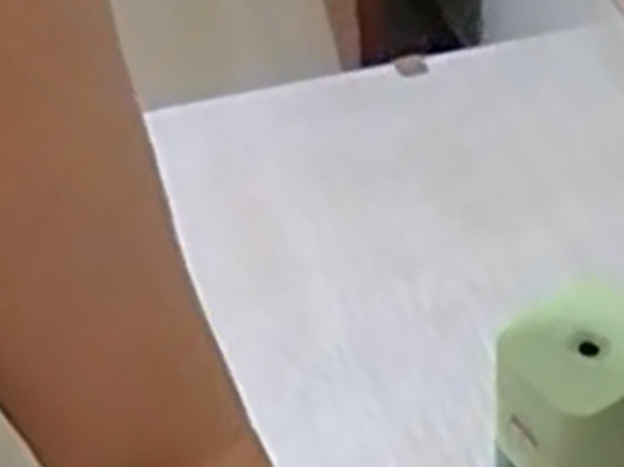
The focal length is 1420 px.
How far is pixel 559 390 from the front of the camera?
575mm

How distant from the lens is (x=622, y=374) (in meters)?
0.580

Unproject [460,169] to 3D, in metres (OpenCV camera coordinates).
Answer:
(0.086, -0.037, 0.820)

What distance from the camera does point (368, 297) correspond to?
29.93 inches

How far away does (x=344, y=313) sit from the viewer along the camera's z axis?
29.61 inches

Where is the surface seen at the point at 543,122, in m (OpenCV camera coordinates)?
(0.139, -0.067, 0.845)

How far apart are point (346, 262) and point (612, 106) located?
0.659 feet

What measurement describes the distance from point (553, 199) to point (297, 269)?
15.0 cm

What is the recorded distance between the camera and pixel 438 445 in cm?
68.4

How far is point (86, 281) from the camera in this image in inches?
13.50

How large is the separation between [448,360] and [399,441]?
0.189 feet

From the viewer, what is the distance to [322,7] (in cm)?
224.8

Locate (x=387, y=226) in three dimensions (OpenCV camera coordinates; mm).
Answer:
(42, -4, 794)

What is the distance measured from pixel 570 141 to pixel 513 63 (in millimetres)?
84

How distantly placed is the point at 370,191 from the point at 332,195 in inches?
0.88

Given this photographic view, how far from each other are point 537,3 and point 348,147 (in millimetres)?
932

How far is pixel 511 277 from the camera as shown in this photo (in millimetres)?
758

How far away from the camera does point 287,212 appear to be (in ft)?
2.621
